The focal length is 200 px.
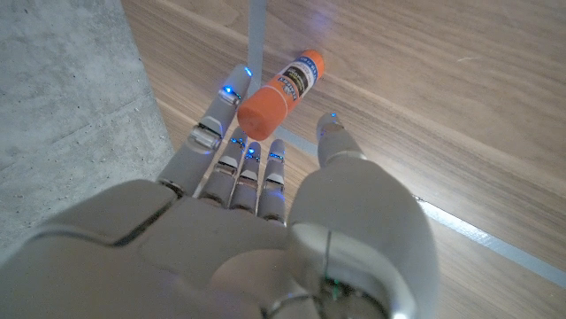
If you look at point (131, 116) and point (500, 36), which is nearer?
point (500, 36)

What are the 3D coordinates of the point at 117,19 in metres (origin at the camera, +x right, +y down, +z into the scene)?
(-0.232, -0.192, 0.280)

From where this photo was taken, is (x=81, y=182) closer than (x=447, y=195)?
No

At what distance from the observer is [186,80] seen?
0.993 feet

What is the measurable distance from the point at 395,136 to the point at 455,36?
8.1 cm

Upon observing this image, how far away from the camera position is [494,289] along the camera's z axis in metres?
0.245

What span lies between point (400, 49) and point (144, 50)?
0.356 m

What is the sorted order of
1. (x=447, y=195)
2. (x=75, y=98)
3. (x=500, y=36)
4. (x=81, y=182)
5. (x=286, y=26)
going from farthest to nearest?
1. (x=81, y=182)
2. (x=75, y=98)
3. (x=447, y=195)
4. (x=286, y=26)
5. (x=500, y=36)

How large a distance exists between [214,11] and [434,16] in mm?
200

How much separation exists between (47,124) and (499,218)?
545 millimetres

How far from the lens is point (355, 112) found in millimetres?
198

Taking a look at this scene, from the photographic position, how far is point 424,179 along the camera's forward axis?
20.4 cm

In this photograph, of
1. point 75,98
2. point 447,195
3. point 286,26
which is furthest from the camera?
point 75,98

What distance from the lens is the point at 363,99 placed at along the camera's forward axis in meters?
0.187

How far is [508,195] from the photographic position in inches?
6.87

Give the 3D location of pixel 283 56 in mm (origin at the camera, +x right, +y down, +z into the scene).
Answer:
(4, -102, 201)

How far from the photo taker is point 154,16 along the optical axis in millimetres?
257

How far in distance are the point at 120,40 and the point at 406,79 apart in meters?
0.384

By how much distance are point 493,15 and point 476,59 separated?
0.077 ft

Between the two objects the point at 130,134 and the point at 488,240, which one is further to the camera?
the point at 130,134

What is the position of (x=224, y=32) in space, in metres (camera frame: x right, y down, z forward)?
(-0.061, -0.136, 0.219)

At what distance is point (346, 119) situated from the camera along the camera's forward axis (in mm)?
208

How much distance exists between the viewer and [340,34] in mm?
164
